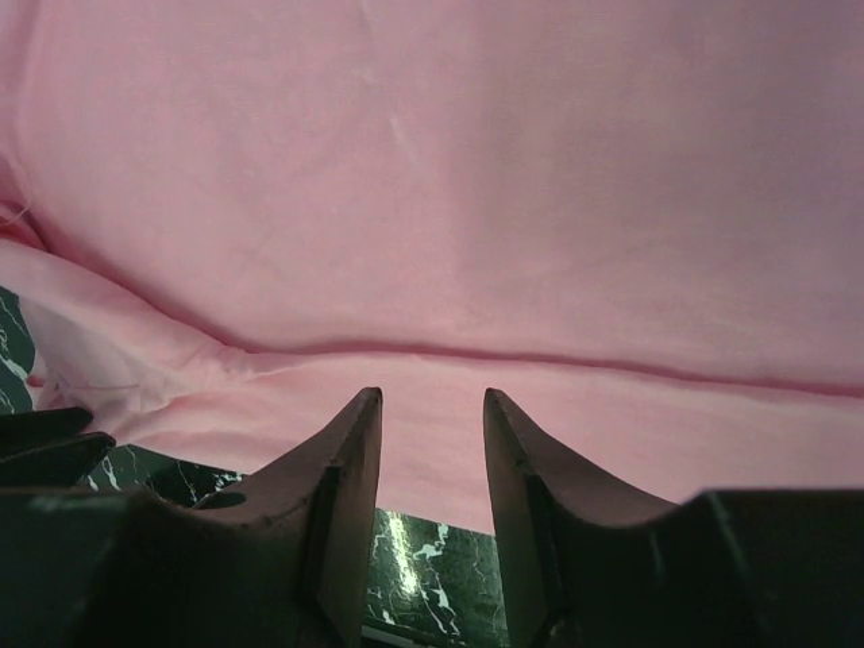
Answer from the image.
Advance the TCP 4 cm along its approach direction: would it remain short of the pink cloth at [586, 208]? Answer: Yes
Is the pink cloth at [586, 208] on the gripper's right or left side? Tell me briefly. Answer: Right, judging by the image.
